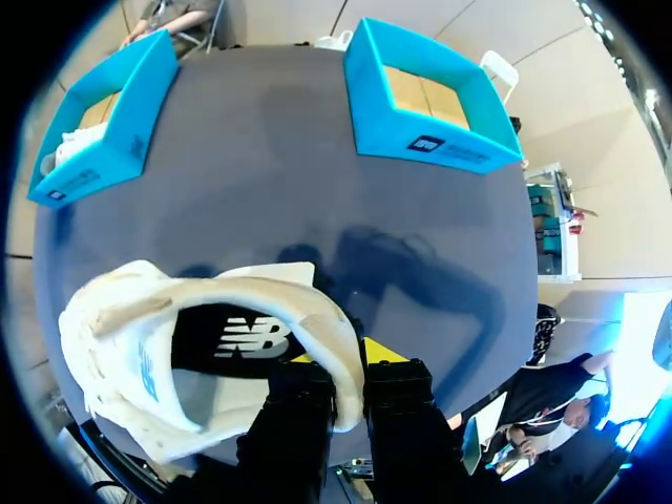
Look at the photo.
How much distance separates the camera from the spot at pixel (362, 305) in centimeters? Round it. 37 centimeters
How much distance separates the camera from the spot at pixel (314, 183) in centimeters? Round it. 34 centimeters
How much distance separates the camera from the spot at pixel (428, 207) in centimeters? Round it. 42 centimeters
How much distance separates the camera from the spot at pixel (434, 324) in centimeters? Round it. 41 centimeters
